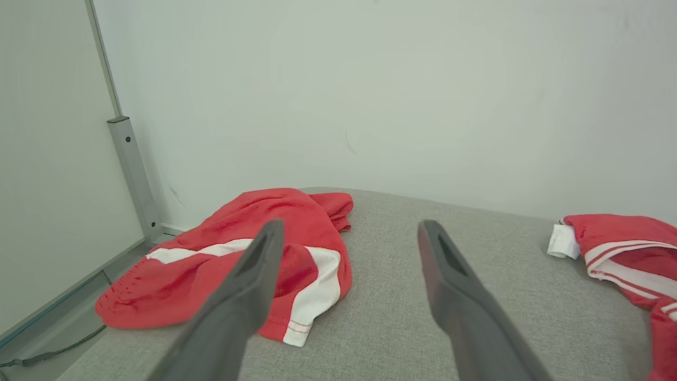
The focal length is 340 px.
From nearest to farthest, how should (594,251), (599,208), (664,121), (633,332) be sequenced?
(633,332), (594,251), (664,121), (599,208)

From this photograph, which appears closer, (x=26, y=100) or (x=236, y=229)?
(x=236, y=229)

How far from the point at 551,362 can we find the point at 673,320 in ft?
0.248

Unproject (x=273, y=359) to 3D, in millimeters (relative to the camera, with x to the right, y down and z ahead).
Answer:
(-45, 117, 226)

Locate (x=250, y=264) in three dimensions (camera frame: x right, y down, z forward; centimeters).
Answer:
(-2.3, 1.9, 8.6)

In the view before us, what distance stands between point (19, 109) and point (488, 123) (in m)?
0.751

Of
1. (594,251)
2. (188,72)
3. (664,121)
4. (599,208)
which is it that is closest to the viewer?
(594,251)

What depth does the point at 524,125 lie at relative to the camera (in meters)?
0.521

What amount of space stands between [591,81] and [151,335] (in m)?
0.612

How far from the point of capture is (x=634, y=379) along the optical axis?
0.649ft

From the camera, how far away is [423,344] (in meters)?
0.230

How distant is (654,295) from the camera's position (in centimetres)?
25.3

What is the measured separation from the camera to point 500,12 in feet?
1.597

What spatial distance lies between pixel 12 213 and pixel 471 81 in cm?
77.0

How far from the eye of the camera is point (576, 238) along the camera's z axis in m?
0.311

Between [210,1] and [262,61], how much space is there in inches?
5.08

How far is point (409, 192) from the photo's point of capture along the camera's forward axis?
2.033 ft

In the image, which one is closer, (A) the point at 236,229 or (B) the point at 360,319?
(B) the point at 360,319

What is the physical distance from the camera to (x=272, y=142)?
67.1 centimetres

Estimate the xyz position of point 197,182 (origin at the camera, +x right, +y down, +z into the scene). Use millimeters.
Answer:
(-313, -18, 770)

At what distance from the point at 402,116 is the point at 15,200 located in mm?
657

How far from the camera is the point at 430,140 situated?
57.6cm

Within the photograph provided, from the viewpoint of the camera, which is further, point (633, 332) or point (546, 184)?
point (546, 184)
